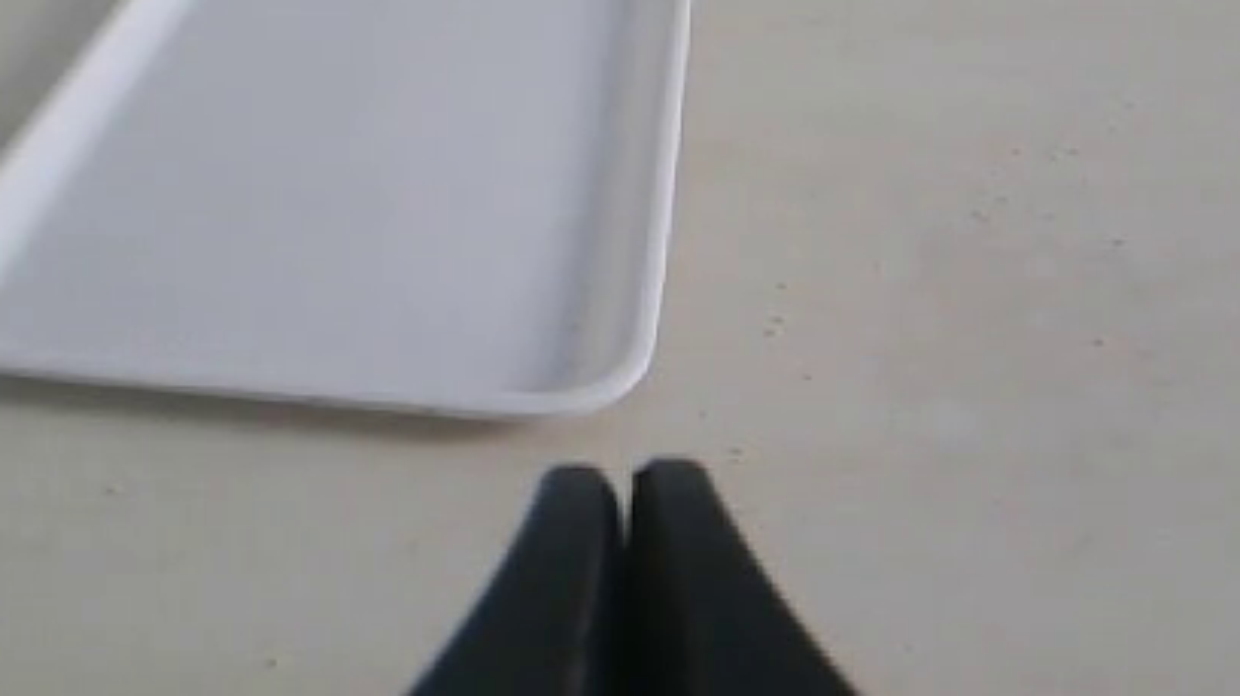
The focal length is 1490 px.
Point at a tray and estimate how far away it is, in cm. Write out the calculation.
Position in the image: (354, 159)
Opposite edges: (26, 128), (670, 186)
Span in pixels = √((670 - 26)² + (186 - 128)²) = 647 px
Physical span ≈ 19.7 cm
Depth = focal length × physical span / span in pixels = 1490 × 19.7 / 647 = 45.4 cm
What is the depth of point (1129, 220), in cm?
46.4
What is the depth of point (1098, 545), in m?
0.354
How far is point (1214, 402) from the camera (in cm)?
39.7
